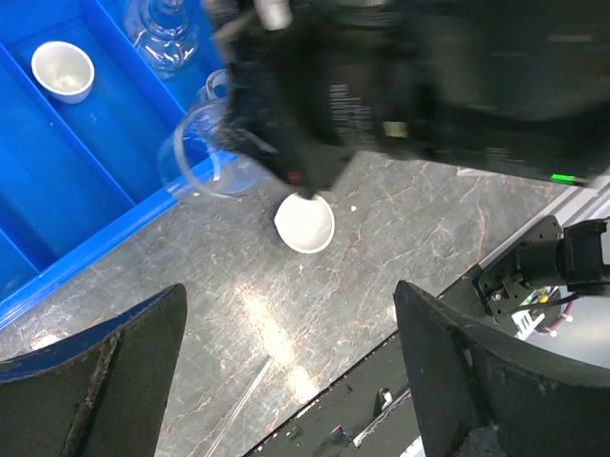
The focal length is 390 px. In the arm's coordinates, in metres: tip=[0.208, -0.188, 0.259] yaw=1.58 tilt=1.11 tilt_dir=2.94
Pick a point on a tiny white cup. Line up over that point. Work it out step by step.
Tiny white cup: at (62, 67)
Going straight down, the gripper lands at: (193, 306)
Error right in the image ≈ -0.124 m
Error up in the image ≈ 0.199 m
Image right, in the arm's axes = (cos(yaw), sin(yaw)) = (cos(1.58), sin(1.58)) = (-0.009, 1.000)
Image up, in the arm's axes = (-sin(yaw), cos(yaw)) = (-1.000, -0.009)
Move = error right × image right + error up × image up = -0.124 × (-0.009, 1.000) + 0.199 × (-1.000, -0.009) = (-0.198, -0.126) m
New position = tip + move = (0.208, -0.188) + (-0.198, -0.126) = (0.010, -0.314) m
Distance to move = √((-0.198)² + (-0.126)²) = 0.235 m
Already lined up (within 0.02 m)? 0.235 ≥ 0.02, so no
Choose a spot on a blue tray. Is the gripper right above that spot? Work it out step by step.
Blue tray: at (64, 184)
Going straight down, the gripper lands at: (193, 306)
Error right in the image ≈ -0.117 m
Error up in the image ≈ 0.105 m
Image right, in the arm's axes = (cos(yaw), sin(yaw)) = (cos(1.58), sin(1.58)) = (-0.009, 1.000)
Image up, in the arm's axes = (-sin(yaw), cos(yaw)) = (-1.000, -0.009)
Move = error right × image right + error up × image up = -0.117 × (-0.009, 1.000) + 0.105 × (-1.000, -0.009) = (-0.104, -0.118) m
New position = tip + move = (0.208, -0.188) + (-0.104, -0.118) = (0.104, -0.306) m
Distance to move = √((-0.104)² + (-0.118)²) = 0.157 m
Lined up (within 0.02 m)? 0.157 ≥ 0.02, so no
